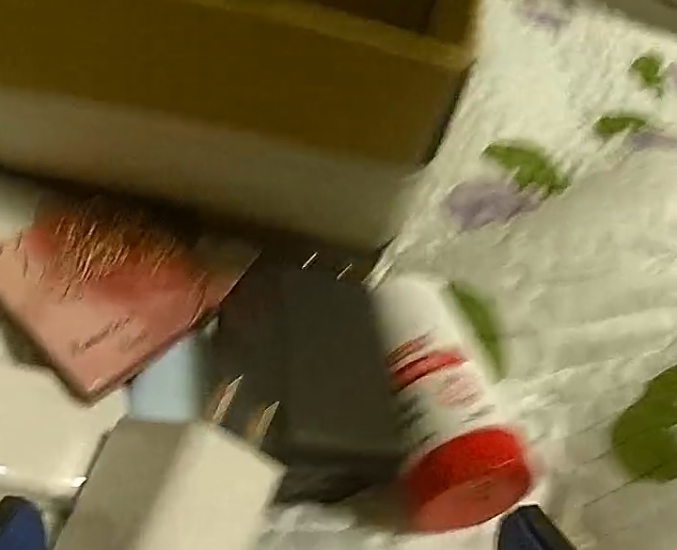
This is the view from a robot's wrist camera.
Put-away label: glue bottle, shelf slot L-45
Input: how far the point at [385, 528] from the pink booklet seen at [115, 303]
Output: about 10.5 cm
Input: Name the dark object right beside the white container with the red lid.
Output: A black power adapter
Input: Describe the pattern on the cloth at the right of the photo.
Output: It has green leaves and purple flower-like shapes on a white background.
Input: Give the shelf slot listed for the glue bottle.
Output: L-45
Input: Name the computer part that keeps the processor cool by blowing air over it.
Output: A fan
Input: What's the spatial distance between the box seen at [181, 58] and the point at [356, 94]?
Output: about 4.7 cm
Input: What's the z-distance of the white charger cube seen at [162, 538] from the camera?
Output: about 10.5 cm
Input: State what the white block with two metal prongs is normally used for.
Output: It plugs into a wall outlet to power or charge a device.
